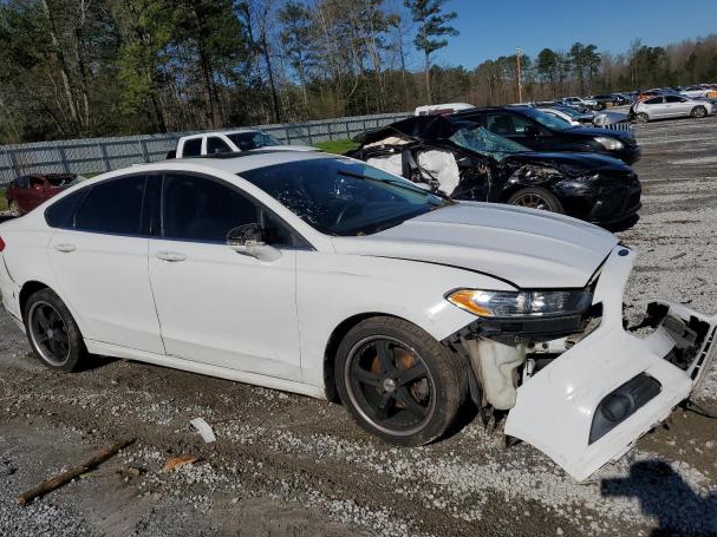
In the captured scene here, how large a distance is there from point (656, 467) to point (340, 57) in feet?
178

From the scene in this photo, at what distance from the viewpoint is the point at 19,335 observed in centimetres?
583

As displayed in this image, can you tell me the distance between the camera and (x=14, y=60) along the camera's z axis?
35.9 m

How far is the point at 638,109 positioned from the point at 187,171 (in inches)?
1431

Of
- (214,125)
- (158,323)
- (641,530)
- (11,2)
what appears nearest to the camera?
(641,530)

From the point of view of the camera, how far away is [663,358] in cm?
268

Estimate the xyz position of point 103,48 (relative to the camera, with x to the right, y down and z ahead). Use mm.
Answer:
(-18662, -16075, 42428)

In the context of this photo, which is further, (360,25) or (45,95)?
(360,25)

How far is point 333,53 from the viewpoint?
5246 cm

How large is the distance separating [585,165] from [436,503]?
5.54 m

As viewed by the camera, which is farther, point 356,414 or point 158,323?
point 158,323

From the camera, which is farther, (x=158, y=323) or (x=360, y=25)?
(x=360, y=25)

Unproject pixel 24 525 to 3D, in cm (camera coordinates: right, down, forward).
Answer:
(-162, 125, 279)

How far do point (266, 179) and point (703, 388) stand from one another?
2929 mm

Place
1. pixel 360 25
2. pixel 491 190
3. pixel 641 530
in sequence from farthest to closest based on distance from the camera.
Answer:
pixel 360 25 > pixel 491 190 > pixel 641 530

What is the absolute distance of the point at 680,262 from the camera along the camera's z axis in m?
5.91

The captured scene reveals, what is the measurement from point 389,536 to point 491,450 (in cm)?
82

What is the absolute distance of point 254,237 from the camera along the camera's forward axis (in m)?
3.23

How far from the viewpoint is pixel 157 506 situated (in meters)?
2.85

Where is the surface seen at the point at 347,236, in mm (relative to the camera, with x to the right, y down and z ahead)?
(-60, -180, 3241)

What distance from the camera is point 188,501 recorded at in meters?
2.87

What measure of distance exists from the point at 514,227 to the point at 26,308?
153 inches

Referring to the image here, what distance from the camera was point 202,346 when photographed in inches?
145
